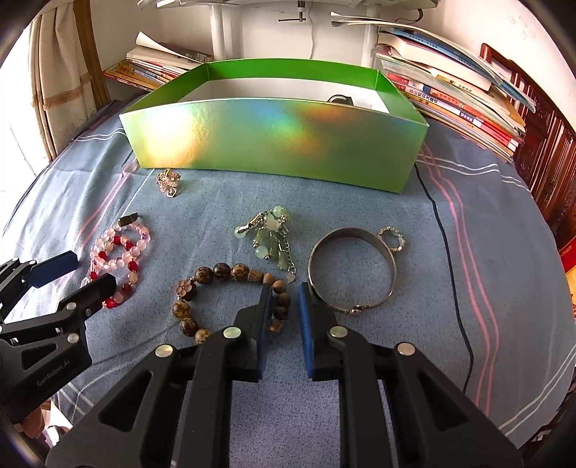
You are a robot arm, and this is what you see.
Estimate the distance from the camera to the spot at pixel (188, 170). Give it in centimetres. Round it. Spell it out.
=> twenty centimetres
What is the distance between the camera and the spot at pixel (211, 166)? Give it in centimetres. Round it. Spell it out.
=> nineteen centimetres
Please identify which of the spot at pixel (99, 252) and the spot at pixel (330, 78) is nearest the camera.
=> the spot at pixel (99, 252)
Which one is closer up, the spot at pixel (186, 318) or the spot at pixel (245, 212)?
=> the spot at pixel (186, 318)
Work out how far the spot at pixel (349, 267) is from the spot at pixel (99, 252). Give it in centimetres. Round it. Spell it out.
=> twenty centimetres
